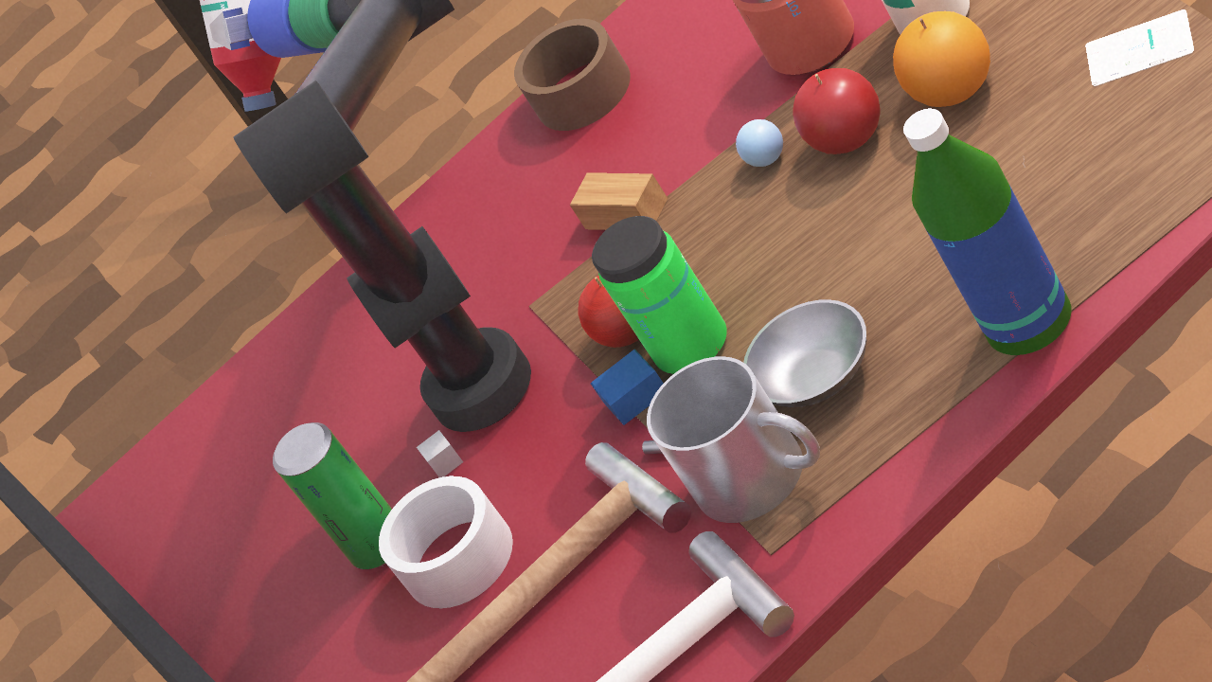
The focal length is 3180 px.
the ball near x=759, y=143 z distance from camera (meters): 2.7
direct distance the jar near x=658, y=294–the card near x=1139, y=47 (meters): 0.4
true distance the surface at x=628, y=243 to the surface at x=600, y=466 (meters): 0.2
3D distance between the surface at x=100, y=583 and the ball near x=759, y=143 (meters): 0.7
